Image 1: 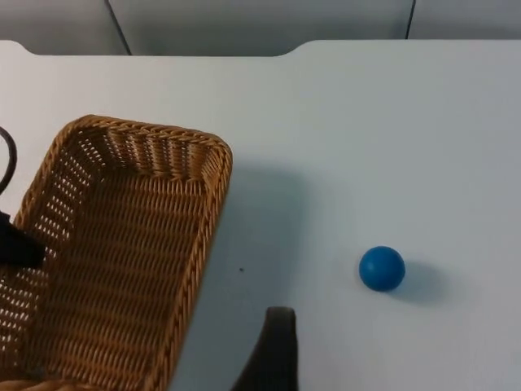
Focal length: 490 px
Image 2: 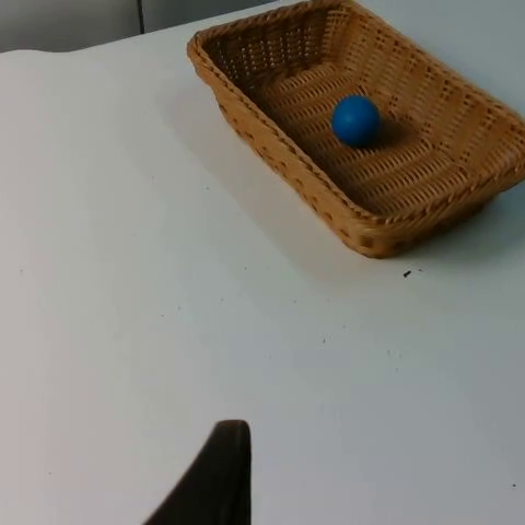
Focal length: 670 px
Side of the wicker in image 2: right.
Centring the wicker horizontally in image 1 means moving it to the right.
